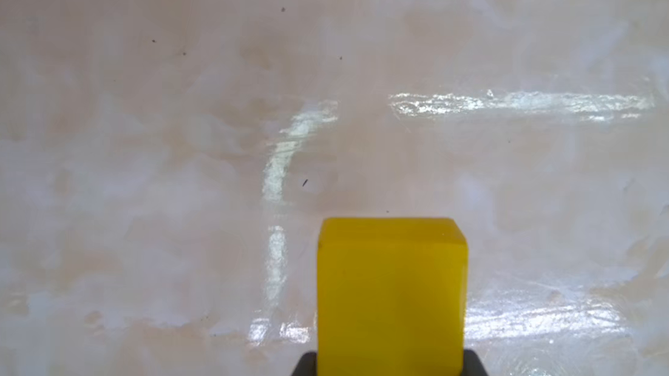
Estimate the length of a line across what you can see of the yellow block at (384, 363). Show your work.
Physical span ≈ 2.9 cm
Endpoints: (317, 363), (461, 365)
Apparent span = √((461 - 317)² + (365 - 363)²) = 144 px
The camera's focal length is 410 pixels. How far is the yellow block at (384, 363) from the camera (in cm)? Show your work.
Depth = focal length · physical span / apparent span = 410 · 2.9 / 144 = 8.3 cm
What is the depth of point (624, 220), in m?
0.166
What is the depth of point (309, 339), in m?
0.164
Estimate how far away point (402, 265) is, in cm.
8.1
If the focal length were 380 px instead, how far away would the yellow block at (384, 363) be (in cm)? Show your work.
Depth = focal length · physical span / apparent span = 380 · 2.9 / 144 = 7.7 cm
